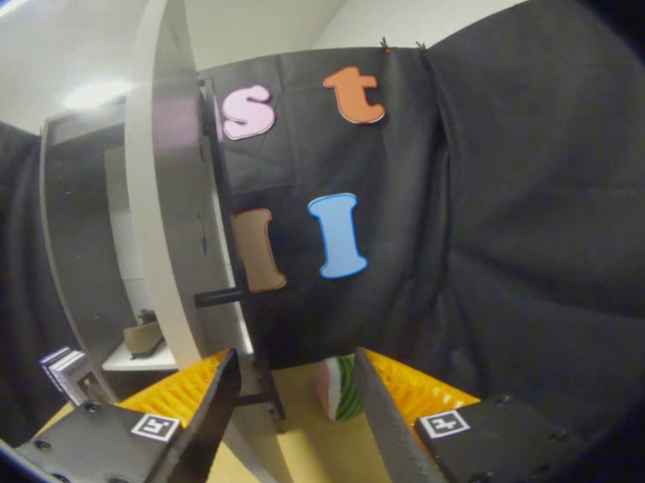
camera to the surface at (442, 275) distance pls
Tell me briefly. Answer: Around 1.037m.
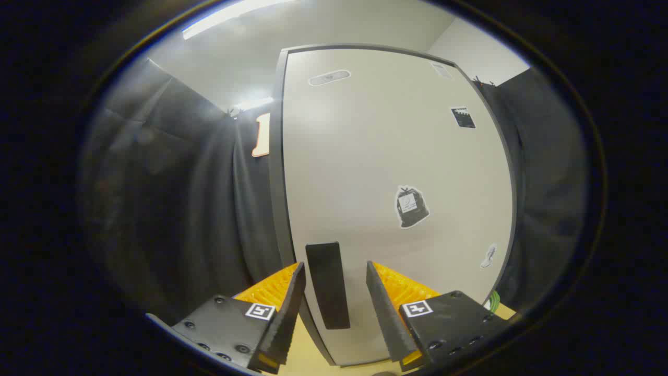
camera to the surface at (265, 267) distance pls
Tell me briefly. Answer: Around 0.754m.
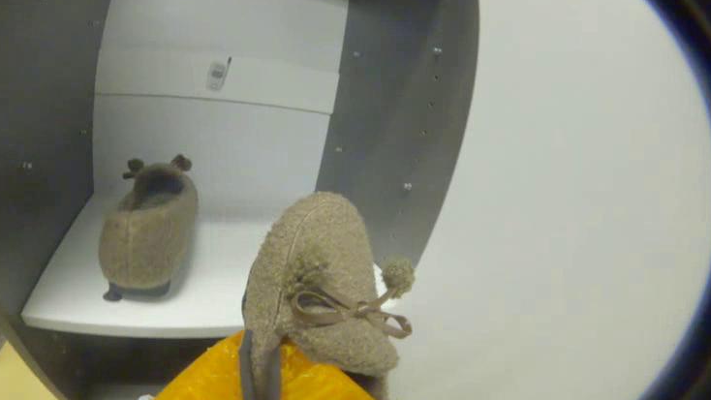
camera to the surface at (76, 356) distance pls
Tell me briefly. Answer: Around 0.215m.
